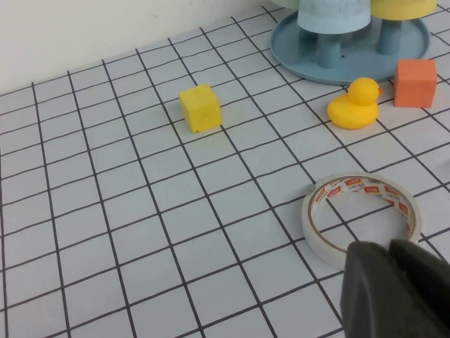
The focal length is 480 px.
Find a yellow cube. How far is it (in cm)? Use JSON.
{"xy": [199, 101], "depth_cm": 49.7}
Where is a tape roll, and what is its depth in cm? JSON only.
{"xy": [351, 182], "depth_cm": 42.0}
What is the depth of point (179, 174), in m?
0.475
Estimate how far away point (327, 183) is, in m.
0.416
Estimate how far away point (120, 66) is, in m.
0.634
